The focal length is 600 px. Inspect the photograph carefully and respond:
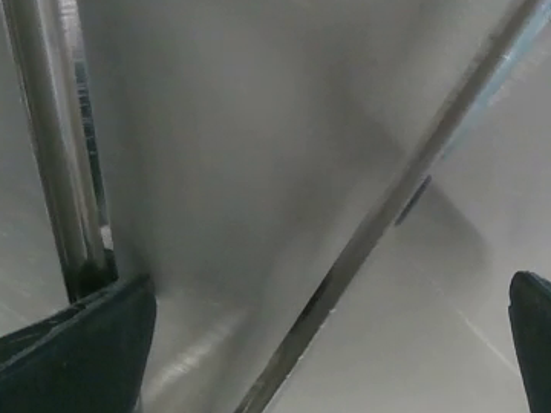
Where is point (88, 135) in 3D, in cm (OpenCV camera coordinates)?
(-4.2, -1.6, 14.1)

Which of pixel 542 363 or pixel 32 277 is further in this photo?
pixel 32 277

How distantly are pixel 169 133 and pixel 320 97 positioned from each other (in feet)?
0.118

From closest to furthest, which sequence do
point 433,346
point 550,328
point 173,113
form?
point 550,328 < point 173,113 < point 433,346

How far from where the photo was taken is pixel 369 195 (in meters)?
0.149

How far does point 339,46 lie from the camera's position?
135mm

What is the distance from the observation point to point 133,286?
13.9cm

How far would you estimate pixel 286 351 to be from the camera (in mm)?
166

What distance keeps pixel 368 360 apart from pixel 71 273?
82 millimetres

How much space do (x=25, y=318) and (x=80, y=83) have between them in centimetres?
6.3

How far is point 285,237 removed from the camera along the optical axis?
15.3 cm

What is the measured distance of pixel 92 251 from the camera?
152 mm

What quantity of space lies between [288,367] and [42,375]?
0.084 meters

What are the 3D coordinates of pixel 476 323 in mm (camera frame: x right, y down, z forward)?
(57, 33, 165)

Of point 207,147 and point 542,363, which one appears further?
point 207,147

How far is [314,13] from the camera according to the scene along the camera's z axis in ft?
0.432

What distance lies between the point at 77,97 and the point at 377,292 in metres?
0.088

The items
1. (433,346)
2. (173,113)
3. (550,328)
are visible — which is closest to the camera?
(550,328)

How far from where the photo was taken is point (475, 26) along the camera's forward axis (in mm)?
133

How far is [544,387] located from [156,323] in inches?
3.80

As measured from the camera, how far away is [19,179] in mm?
145

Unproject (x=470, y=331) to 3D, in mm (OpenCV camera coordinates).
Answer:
(56, 36, 166)

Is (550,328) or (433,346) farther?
(433,346)
